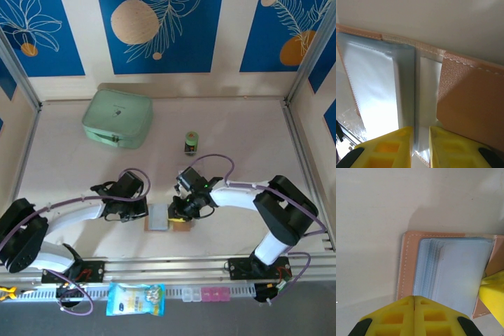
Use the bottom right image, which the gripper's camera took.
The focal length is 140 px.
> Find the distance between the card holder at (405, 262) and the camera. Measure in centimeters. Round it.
approximately 10 centimeters
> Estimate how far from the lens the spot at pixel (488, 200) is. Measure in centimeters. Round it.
approximately 13 centimeters
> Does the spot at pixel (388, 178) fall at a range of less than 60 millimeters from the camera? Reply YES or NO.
NO
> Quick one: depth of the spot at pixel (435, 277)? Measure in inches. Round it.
approximately 4 inches
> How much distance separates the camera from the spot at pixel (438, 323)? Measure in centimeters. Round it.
approximately 6 centimeters
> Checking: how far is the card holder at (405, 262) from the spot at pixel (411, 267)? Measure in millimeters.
approximately 6 millimeters
